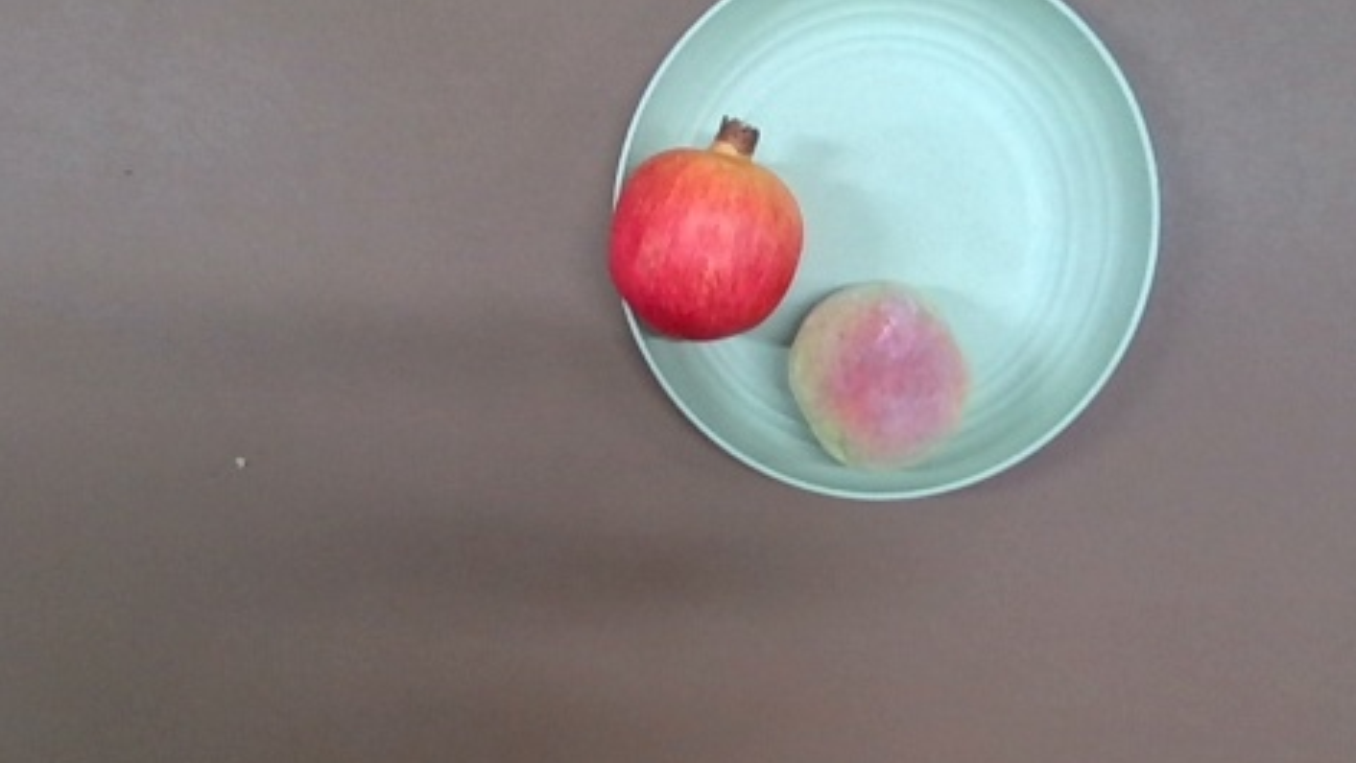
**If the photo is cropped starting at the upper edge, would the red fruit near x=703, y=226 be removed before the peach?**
yes

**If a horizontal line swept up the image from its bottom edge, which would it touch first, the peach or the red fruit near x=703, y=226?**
the peach

